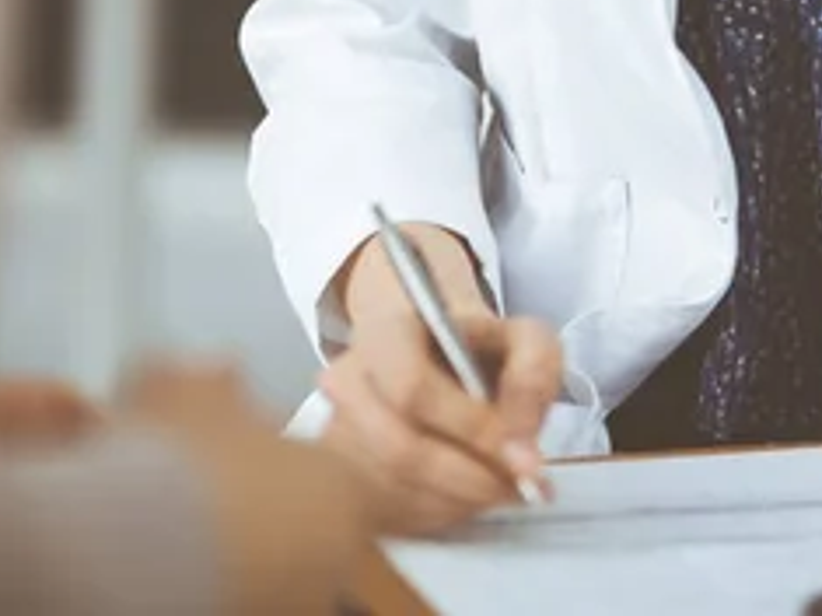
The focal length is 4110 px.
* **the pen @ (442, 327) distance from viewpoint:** 4.8 feet
